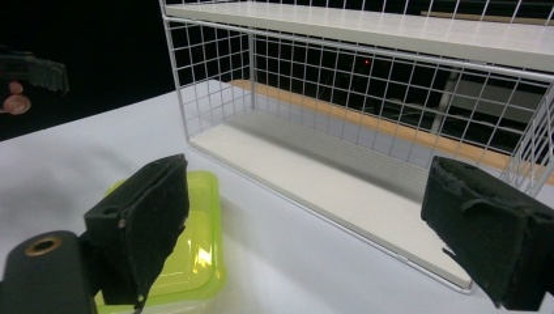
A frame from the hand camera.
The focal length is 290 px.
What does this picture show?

A robot gripper's dark fingers are held over a white table with a lime-green plastic container and a white wire-mesh shelf on it.

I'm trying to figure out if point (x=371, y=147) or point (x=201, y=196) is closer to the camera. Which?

point (x=201, y=196)

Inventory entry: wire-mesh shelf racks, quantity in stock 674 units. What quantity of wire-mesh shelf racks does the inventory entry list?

The entry lists 674 units in stock.

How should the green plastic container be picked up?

Grip it gently by opposite sides and keep it level, so the thin plastic isn't squeezed out of shape.

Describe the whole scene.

A white table holds a translucent lime-green container on the left and a white wire-mesh rack with shelf boards on the right. Two dark, worn gripper fingers reach in from the left and right edges. The background is mostly dark.

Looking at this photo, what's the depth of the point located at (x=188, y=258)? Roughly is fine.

275 mm

